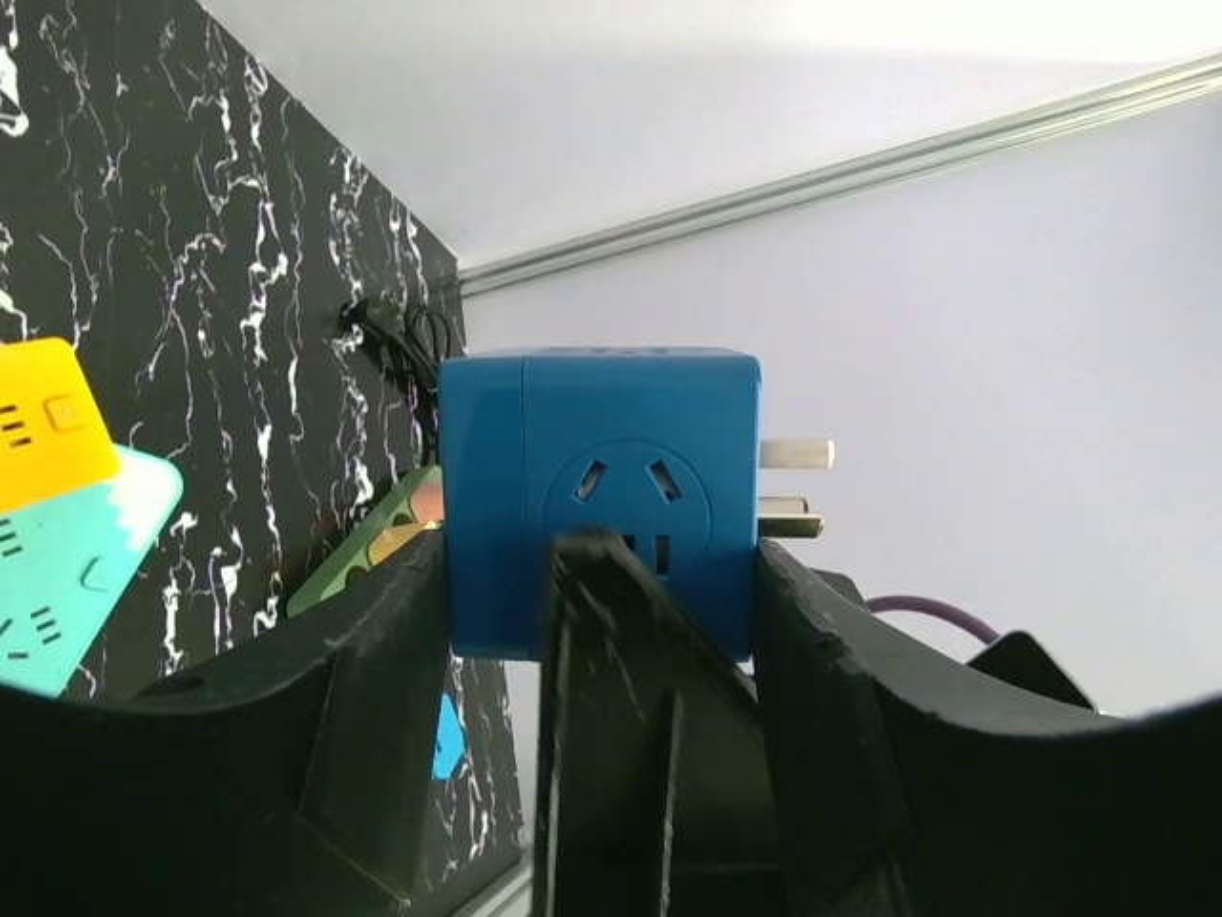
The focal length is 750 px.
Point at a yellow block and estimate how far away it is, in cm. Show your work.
Position in the image: (58, 449)
Opposite edges: (60, 341), (60, 493)
Apparent span = 493 - 341 = 152 px
True span ≈ 6.1 cm
Depth = focal length · true span / apparent span = 750 · 6.1 / 152 = 30.1 cm
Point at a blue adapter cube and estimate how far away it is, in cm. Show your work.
Position in the image: (634, 444)
Opposite edges: (445, 504), (757, 504)
Apparent span = 757 - 445 = 312 px
True span ≈ 5.5 cm
Depth = focal length · true span / apparent span = 750 · 5.5 / 312 = 13.2 cm
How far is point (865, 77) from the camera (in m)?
0.767
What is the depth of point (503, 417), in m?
0.129
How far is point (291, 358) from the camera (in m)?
0.592
